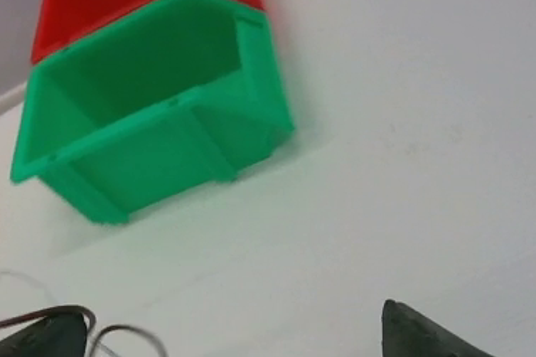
(1) Is the gripper to the left of the green plastic bin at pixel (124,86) in the image?
Solution: no
(2) Tell me whether the jaws would still fall short of the green plastic bin once pushed 62 centimetres along their axis.
Solution: no
